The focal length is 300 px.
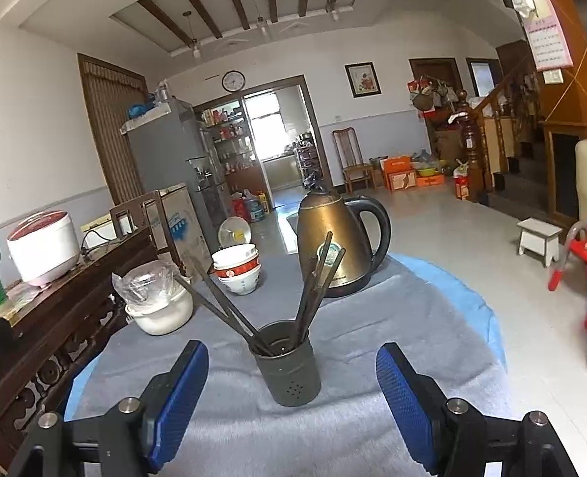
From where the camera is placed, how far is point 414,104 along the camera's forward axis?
438.4 cm

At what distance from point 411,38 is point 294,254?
503.3cm

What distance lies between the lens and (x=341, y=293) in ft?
2.068

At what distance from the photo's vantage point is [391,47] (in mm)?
4092

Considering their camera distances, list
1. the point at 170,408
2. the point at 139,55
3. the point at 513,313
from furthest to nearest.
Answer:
the point at 139,55
the point at 513,313
the point at 170,408

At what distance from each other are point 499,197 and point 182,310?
2932 mm

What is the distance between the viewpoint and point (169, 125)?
2786 millimetres

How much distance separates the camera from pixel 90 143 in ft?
7.135

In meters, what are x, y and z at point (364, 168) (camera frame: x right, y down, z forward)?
(1.100, -1.091, 4.501)

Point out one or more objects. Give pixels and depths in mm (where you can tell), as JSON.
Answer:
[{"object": "grey cloth", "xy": [284, 458], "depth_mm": 292}, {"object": "red band", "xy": [237, 269]}, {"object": "bronze electric kettle", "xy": [335, 245]}, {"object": "dark cylindrical utensil holder", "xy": [290, 372], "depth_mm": 354}]

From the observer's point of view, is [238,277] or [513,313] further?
[513,313]

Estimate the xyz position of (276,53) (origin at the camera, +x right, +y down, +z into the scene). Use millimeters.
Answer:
(-259, -2956, 4141)

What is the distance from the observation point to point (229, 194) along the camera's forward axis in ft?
13.983

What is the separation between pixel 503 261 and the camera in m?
1.637

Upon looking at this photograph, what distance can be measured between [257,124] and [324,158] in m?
1.232

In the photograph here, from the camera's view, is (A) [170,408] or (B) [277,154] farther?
(B) [277,154]

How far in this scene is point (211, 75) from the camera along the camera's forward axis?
420.7 centimetres

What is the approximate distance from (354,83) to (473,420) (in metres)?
5.040
